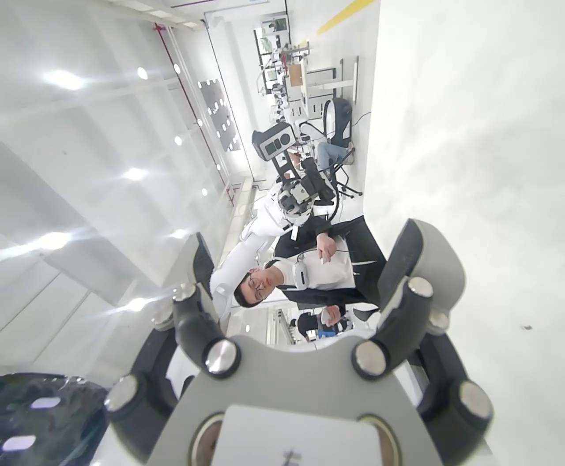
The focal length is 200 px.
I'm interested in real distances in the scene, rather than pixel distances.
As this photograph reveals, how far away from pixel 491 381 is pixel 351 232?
887mm

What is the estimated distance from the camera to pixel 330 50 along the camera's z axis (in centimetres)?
314.1

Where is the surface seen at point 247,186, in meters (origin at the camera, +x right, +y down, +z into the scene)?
(-1.718, -1.061, 6.546)

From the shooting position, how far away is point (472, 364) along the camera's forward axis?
0.27m

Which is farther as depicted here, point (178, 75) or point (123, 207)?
point (178, 75)

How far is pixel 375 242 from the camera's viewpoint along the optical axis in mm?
1019

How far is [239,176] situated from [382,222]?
656.6 centimetres

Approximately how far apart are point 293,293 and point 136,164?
4154mm

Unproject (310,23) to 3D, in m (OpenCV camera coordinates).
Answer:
(0.222, -3.808, 3.848)

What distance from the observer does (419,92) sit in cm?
30.2

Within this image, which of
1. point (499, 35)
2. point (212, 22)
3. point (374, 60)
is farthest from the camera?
point (212, 22)

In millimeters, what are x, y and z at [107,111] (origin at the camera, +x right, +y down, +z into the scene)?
(-3244, -1792, 3323)

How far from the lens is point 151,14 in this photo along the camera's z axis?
4.20 metres

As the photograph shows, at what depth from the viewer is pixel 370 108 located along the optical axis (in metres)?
2.08

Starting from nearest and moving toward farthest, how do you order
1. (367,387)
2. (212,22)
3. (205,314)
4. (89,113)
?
1. (367,387)
2. (205,314)
3. (89,113)
4. (212,22)

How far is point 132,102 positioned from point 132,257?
2.92m

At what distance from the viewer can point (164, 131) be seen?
4.29m

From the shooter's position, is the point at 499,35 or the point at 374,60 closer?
the point at 499,35

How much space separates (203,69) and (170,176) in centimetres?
320.3

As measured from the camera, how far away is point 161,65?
4565mm

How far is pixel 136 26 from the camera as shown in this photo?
4.06 m

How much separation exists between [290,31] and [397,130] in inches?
266.84

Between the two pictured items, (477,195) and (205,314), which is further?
(477,195)
